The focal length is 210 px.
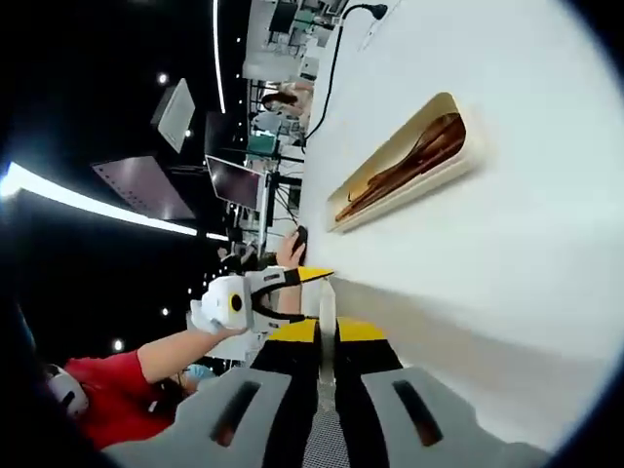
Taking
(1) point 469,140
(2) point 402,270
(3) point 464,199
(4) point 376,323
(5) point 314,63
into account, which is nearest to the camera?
(1) point 469,140

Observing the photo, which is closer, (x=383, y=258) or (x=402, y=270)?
(x=402, y=270)

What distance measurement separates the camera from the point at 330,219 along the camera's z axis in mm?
319

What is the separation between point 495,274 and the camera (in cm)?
8.2

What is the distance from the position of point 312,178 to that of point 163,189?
24.76 inches

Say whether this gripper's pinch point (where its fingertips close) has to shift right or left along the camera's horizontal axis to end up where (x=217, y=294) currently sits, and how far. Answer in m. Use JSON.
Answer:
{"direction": "left", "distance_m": 0.145}

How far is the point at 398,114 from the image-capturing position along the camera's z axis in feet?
0.613

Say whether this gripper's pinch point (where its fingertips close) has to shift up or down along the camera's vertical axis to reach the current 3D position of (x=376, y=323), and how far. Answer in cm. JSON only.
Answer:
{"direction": "down", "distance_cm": 4.3}

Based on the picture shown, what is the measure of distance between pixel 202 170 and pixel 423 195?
93.1 centimetres

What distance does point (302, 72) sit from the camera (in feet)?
9.351

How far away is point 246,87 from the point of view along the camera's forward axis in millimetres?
5168

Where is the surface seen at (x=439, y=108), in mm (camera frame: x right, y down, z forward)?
(81, -82, 109)

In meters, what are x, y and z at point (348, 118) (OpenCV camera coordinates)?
(0.046, -0.193, 0.330)

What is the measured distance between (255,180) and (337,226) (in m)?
0.548

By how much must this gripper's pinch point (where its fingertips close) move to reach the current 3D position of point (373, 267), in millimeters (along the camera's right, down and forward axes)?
(43, -12, 83)

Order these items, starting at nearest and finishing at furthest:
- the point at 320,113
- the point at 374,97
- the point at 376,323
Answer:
the point at 376,323, the point at 374,97, the point at 320,113

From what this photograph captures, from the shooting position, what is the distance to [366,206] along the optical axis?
21.4 centimetres

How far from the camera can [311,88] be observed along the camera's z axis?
6.684ft

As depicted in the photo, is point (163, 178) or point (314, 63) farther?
point (314, 63)

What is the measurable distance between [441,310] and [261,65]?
6.958m

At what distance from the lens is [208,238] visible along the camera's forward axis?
15.093 ft

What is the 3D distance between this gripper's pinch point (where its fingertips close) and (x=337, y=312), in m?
0.173

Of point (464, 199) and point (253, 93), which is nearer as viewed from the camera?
point (464, 199)

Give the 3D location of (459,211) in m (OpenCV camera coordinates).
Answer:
(0.090, -0.010, 0.113)

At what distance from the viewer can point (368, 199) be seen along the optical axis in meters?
0.214

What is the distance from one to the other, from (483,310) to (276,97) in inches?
100.55

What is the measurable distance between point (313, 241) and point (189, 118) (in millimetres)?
4084
